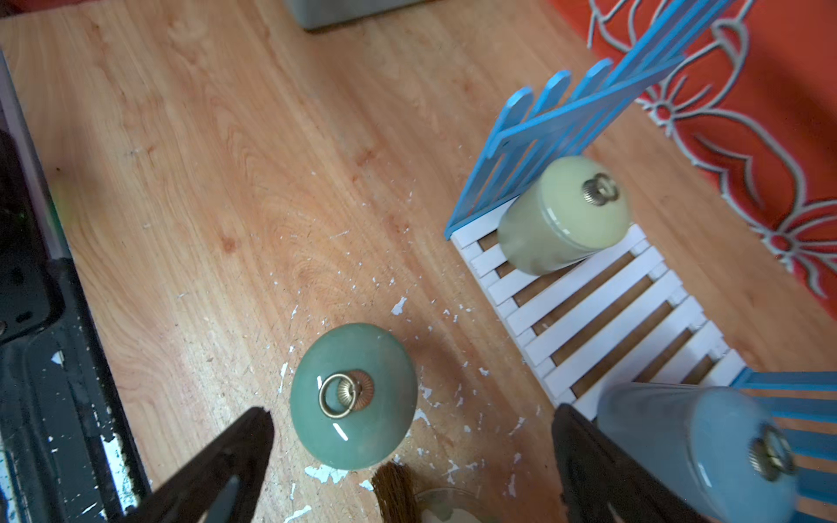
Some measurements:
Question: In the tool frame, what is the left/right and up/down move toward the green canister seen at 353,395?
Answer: 3.4 cm to the left / 5.7 cm down.

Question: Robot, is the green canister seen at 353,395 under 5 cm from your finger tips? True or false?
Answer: False.

